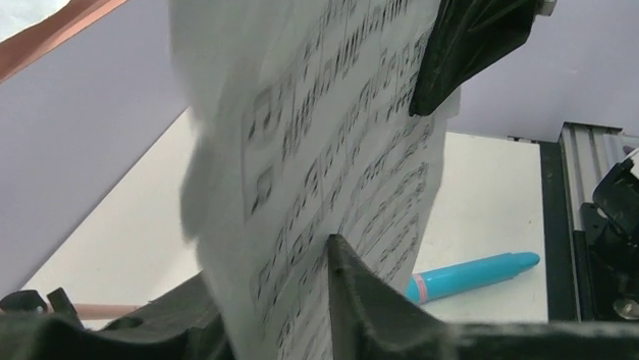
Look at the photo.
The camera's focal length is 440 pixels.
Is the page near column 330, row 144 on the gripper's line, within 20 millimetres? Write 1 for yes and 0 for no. 0
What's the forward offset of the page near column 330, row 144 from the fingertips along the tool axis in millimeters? Projected onto the approach axis, the distance from the fingertips to the page near column 330, row 144 comes to 9 millimetres.
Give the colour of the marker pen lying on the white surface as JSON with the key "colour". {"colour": "blue"}
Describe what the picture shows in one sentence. A sheet of paper printed with musical notes is held up by a black gripper above a white surface, with a blue pen-like object lying behind it.
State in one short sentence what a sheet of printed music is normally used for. It is used for reading the notes when playing or singing music.
